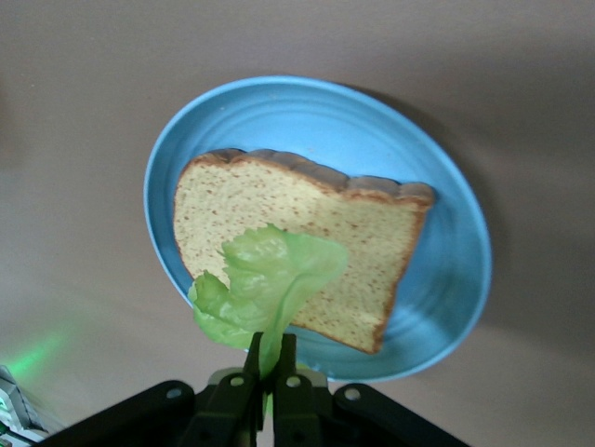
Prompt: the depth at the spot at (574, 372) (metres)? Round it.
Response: The camera is separated from the spot at (574, 372) by 0.21m.

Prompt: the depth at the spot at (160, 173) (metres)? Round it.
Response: The camera is separated from the spot at (160, 173) by 0.21m.

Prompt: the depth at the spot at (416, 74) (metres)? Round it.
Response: The camera is separated from the spot at (416, 74) by 0.16m.

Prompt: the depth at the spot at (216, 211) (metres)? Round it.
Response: The camera is separated from the spot at (216, 211) by 0.20m.

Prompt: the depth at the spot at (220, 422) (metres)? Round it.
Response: The camera is separated from the spot at (220, 422) by 0.09m.

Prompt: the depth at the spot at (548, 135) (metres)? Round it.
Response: The camera is separated from the spot at (548, 135) by 0.15m.

